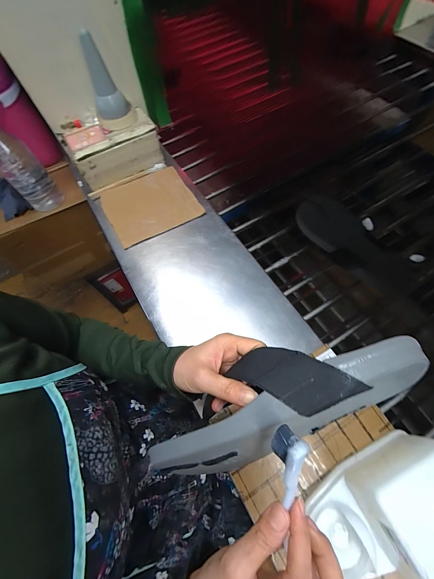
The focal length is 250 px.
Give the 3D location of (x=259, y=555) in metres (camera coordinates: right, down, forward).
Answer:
(0.031, 0.193, 0.179)

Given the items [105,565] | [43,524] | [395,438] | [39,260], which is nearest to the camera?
[43,524]

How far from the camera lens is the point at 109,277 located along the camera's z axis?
1073 mm

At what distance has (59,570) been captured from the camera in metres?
0.162

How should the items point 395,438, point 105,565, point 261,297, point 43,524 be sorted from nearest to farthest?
point 43,524, point 105,565, point 395,438, point 261,297

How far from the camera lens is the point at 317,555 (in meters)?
0.187

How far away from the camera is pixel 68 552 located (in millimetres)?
172

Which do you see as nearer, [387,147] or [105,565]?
[105,565]

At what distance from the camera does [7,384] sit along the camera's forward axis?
18.9cm

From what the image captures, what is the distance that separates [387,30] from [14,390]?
1411mm

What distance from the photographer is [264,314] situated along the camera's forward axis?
0.445m

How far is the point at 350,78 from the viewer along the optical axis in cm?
82.4

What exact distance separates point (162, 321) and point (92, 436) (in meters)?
0.243

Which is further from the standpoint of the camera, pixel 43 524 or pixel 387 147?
pixel 387 147

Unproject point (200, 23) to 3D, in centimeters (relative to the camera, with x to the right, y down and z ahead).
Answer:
(-5.5, -88.3, 81.9)

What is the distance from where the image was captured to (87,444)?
0.711 ft

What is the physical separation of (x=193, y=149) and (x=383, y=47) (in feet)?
2.541

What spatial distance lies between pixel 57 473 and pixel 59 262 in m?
0.792

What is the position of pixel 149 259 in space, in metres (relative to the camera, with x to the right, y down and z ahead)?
(-0.139, -0.062, 0.508)

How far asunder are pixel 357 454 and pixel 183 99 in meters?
1.118

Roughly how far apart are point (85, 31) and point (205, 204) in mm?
352

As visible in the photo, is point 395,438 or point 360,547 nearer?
point 360,547

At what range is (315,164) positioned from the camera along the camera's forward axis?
0.695 metres
